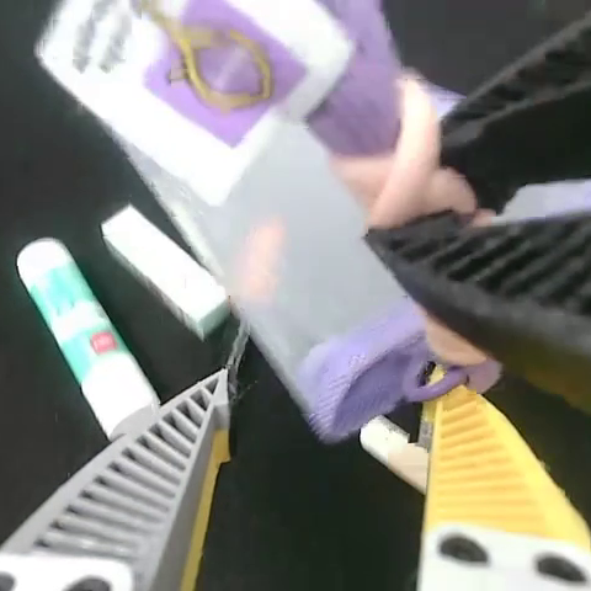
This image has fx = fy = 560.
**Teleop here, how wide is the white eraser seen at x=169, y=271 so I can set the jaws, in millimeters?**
19 millimeters

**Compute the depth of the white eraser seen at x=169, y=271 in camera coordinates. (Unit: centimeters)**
21.9 centimeters

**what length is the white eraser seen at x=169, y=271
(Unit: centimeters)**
6.4 centimeters

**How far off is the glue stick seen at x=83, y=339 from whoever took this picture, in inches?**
7.9 inches

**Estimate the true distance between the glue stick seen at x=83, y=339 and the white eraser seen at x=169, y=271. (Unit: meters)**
0.041 meters

